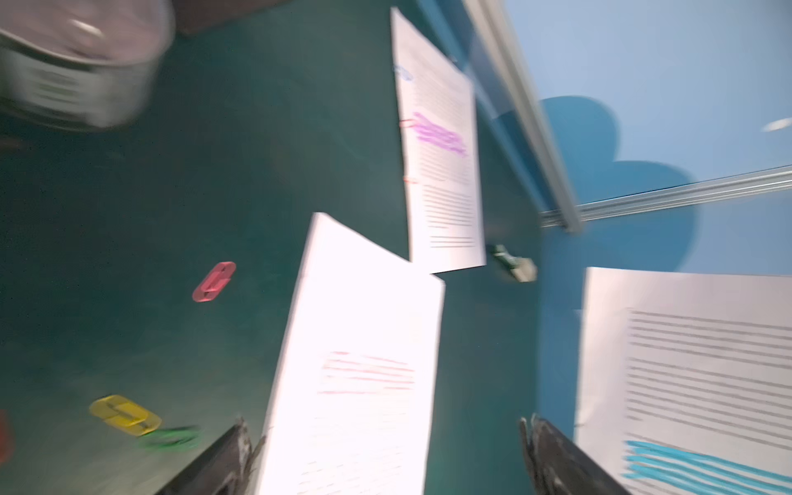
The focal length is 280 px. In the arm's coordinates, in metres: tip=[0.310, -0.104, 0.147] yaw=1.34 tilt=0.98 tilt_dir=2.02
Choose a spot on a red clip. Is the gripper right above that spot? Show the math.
Red clip: pixel (218, 277)
Spot straight below the gripper: (234, 364)
Error right in the picture ≈ -0.012 m
Error up in the picture ≈ 0.054 m
Picture right, in the arm's axes = (cos(yaw), sin(yaw)) = (cos(1.34), sin(1.34)) = (0.229, 0.973)
Picture up, in the arm's axes = (-sin(yaw), cos(yaw)) = (-0.973, 0.229)
Move = error right × picture right + error up × picture up = -0.012 × (0.229, 0.973) + 0.054 × (-0.973, 0.229) = (-0.055, 0.001) m
Target = tip + move = (0.310, -0.104) + (-0.055, 0.001) = (0.255, -0.103) m
Length of the move = √((-0.055)² + 0.001²) = 0.055 m
Lined up (within 0.02 m)? 0.055 ≥ 0.02, so no
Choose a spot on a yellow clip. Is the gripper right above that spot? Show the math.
Yellow clip: pixel (114, 409)
Spot straight below the gripper: (234, 364)
Error right in the picture ≈ -0.057 m
Error up in the picture ≈ -0.011 m
Picture right, in the arm's axes = (cos(yaw), sin(yaw)) = (cos(1.34), sin(1.34)) = (0.229, 0.973)
Picture up, in the arm's axes = (-sin(yaw), cos(yaw)) = (-0.973, 0.229)
Move = error right × picture right + error up × picture up = -0.057 × (0.229, 0.973) + (-0.011) × (-0.973, 0.229) = (-0.002, -0.058) m
Target = tip + move = (0.310, -0.104) + (-0.002, -0.058) = (0.308, -0.162) m
Length of the move = √((-0.002)² + (-0.058)²) = 0.058 m
Lined up (within 0.02 m)? 0.058 ≥ 0.02, so no
